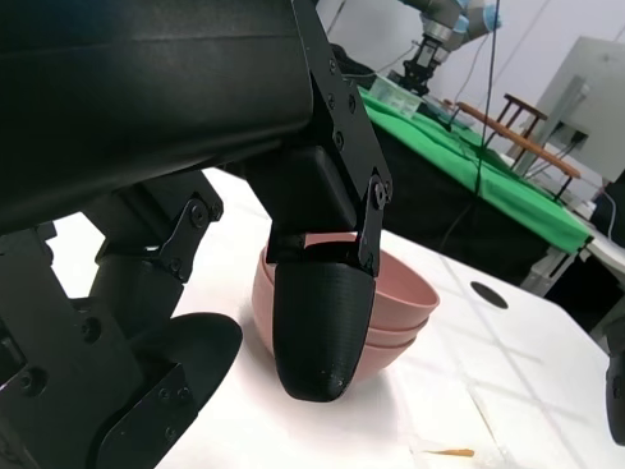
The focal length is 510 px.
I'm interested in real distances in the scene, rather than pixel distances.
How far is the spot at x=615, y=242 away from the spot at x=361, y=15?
123.7 centimetres
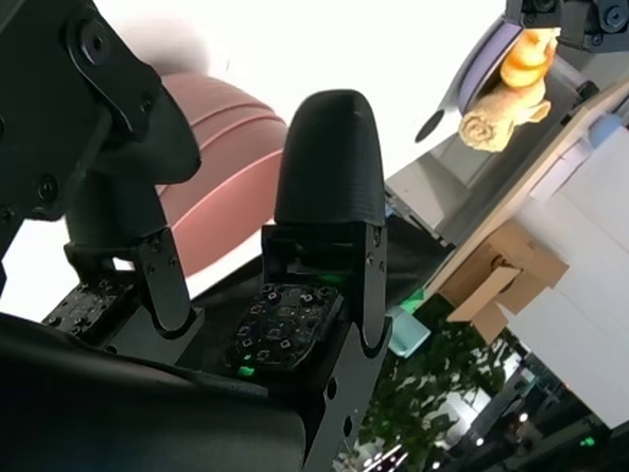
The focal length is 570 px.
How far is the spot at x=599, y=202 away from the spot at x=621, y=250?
18.5 centimetres
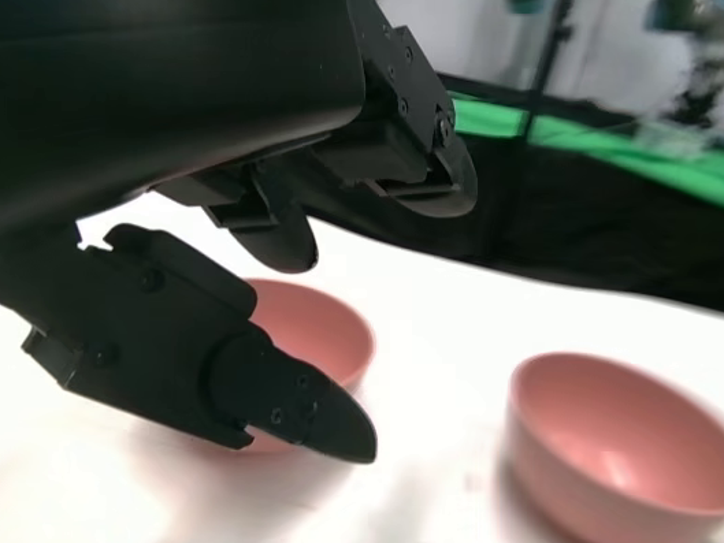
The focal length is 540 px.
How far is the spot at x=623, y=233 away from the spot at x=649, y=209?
5.4 centimetres
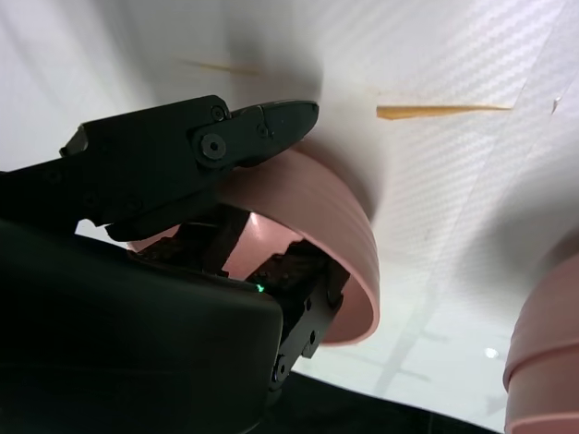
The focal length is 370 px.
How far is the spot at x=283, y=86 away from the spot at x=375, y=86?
3.7 centimetres
